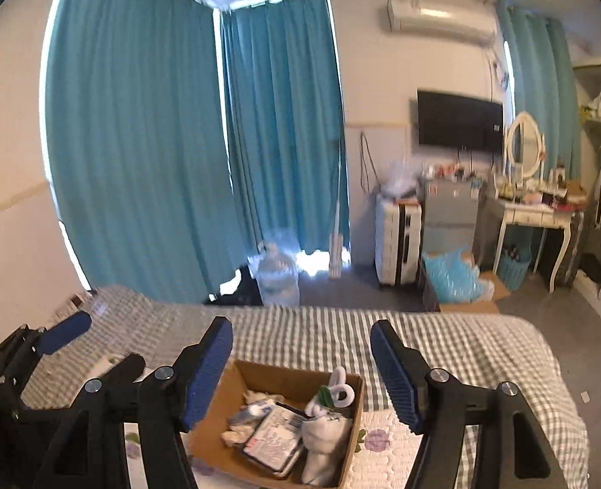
> What's the depth to the flat packet at [274, 440]?
Its depth is about 31.0 centimetres.
> Where along the depth axis is pixel [173, 388], counting from the camera?
It's roughly 6.8 centimetres from the lens.
> Am I right that the white plush toy at [326, 435] is closer to the camera than the tissue pack at [249, 410], or not?
Yes
> Give the depth of pixel [449, 295] relative to the camera.
Pixel [449, 295] sits about 120.7 centimetres away.
> Which is at less depth: pixel [381, 258] or pixel [96, 222]?
Pixel [96, 222] sits closer.
> Can you see whether pixel [347, 167] or pixel [192, 373] is farther from the camera?
Pixel [347, 167], by depth.
> What depth does the camera see pixel [296, 187] at?
About 212.8 centimetres from the camera.
